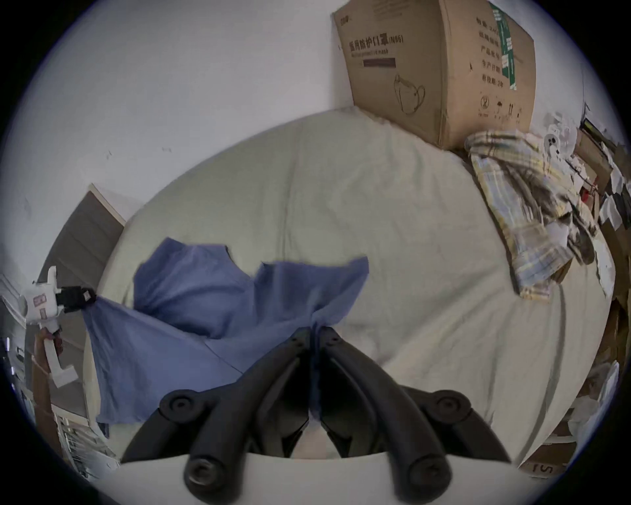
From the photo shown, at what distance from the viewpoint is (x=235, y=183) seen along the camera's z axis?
450 millimetres

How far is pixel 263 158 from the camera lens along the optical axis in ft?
1.643

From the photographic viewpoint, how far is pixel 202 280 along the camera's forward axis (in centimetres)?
27.4

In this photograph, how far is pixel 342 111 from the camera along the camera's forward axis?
647 mm

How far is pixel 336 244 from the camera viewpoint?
0.841 ft

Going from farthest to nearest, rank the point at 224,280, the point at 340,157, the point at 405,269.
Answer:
the point at 340,157 > the point at 224,280 > the point at 405,269

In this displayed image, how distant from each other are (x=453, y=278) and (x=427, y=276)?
3.5 centimetres

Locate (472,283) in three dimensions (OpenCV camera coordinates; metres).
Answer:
(0.193, 0.037, 0.174)

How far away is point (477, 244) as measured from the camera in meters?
0.198

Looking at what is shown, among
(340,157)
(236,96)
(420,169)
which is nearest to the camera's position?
(420,169)

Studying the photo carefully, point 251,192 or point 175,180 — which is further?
point 175,180

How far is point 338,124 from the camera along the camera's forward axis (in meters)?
0.544

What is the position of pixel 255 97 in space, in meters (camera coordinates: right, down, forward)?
(-0.257, -0.670, 0.597)

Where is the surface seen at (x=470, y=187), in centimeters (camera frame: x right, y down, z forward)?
(29.0, -12.3, 25.7)

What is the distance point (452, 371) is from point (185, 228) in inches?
22.41

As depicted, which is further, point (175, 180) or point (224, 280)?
point (175, 180)

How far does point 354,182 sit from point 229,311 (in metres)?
0.302

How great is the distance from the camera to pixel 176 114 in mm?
522

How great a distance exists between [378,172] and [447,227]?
17.1 centimetres

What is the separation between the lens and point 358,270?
0.743 feet

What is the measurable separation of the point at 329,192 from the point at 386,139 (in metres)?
0.265

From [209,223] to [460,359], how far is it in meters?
0.494

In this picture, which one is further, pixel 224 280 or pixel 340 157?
pixel 340 157
